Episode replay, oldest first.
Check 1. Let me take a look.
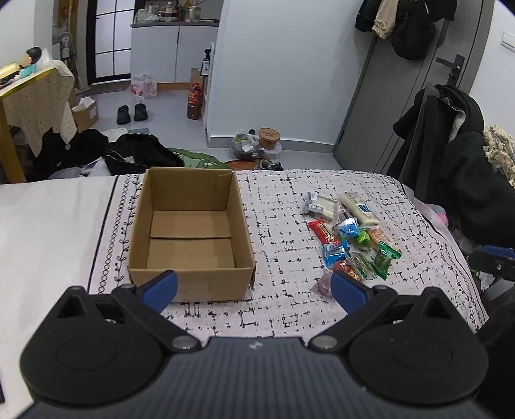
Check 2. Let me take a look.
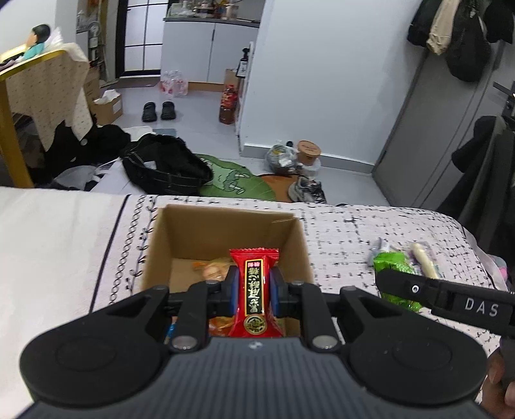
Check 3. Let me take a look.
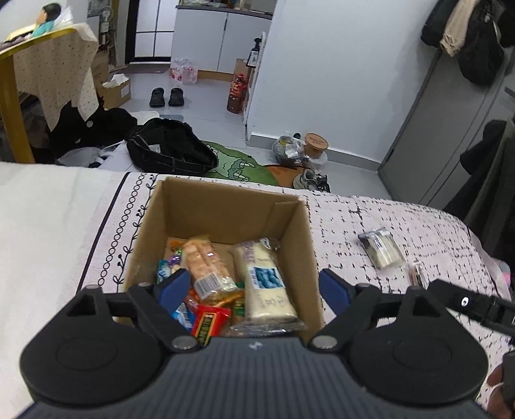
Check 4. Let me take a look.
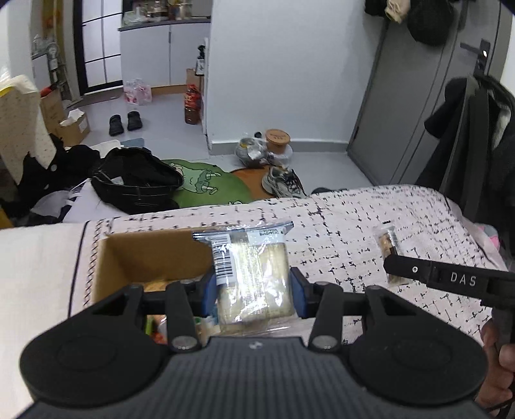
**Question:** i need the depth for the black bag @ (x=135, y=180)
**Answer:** 33.5 in

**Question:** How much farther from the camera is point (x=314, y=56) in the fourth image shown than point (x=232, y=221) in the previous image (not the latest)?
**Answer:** 30.7 in

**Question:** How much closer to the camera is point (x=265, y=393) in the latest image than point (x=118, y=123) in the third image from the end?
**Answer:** 55.7 in

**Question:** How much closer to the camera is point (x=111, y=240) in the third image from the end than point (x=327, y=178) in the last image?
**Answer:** 40.2 in

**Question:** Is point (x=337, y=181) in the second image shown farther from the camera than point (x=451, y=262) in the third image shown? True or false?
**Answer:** true

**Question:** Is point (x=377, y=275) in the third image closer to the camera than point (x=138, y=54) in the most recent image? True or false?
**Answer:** true

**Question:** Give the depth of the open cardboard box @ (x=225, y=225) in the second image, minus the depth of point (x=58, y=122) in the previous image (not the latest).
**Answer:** -17.9 in

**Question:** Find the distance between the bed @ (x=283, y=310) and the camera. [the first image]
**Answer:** 13.4 in

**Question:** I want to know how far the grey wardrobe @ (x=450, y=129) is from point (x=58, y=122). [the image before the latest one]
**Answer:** 74.6 in

